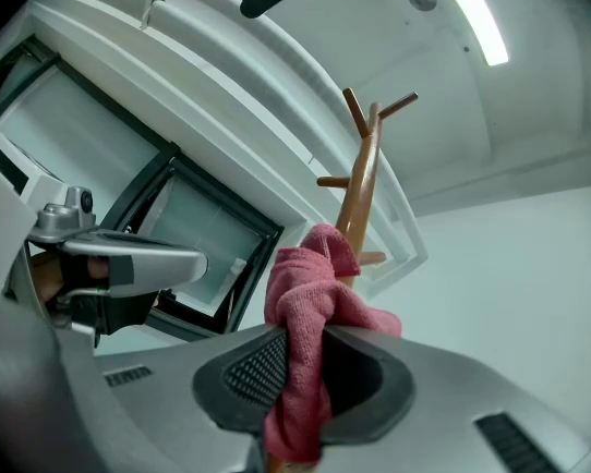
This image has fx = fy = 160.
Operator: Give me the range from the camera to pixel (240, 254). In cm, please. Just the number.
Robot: 116.4
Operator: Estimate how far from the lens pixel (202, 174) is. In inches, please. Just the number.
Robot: 35.7
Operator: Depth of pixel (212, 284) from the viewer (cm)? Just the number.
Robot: 111.0
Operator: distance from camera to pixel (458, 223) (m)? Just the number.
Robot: 1.144
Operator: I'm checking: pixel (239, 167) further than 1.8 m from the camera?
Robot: no
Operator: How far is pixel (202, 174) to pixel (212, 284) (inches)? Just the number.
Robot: 29.4
